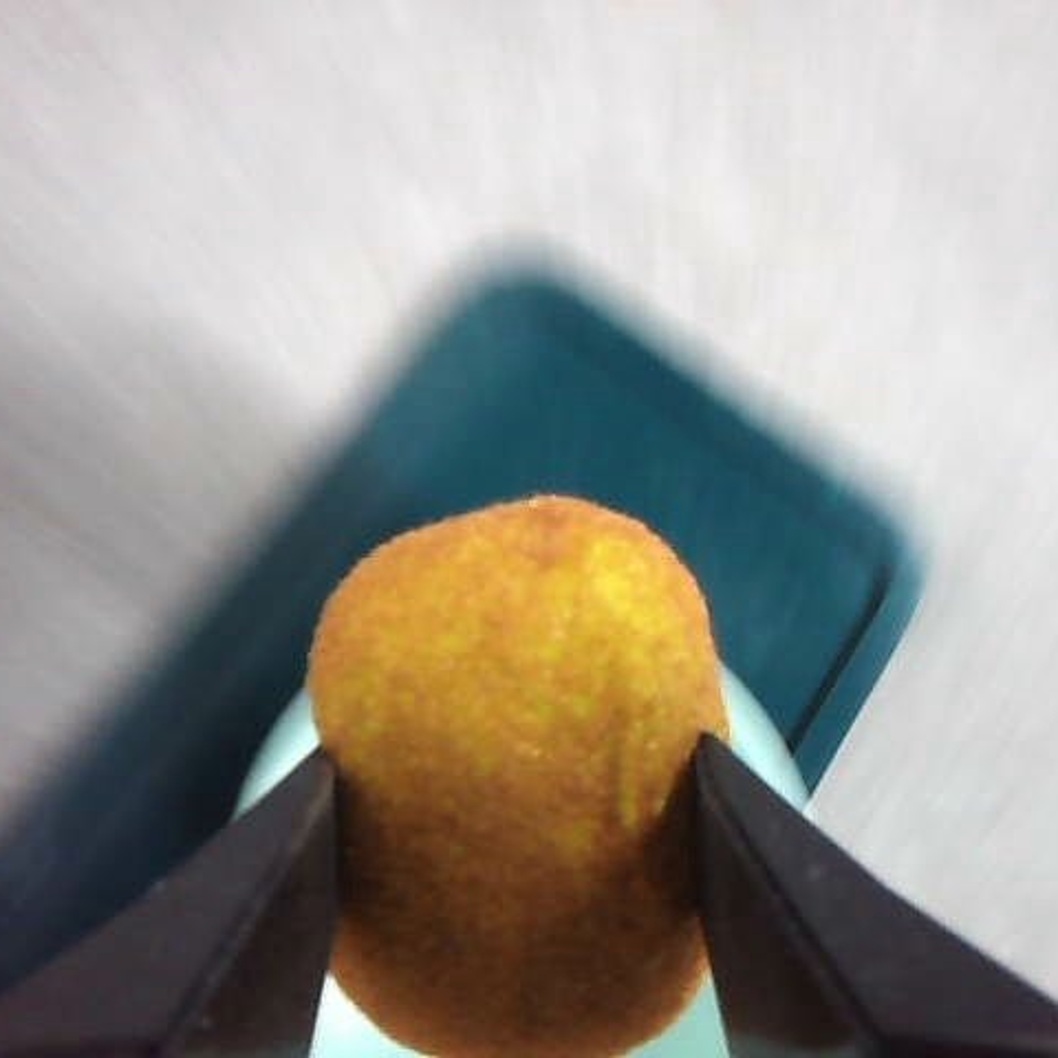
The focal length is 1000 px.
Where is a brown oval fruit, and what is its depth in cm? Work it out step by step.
Position in the image: (514, 673)
Edges: (343, 795), (685, 766)
Size in pixels = sqrt((685 - 343)**2 + (795 - 766)**2) = 343 px
Physical size ~ 3.8 cm
Depth = focal length * physical size / size in pixels = 1000 * 3.8 / 343 = 11.1 cm
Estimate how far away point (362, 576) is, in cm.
12.5
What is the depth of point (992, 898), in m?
0.28
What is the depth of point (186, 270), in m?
0.30
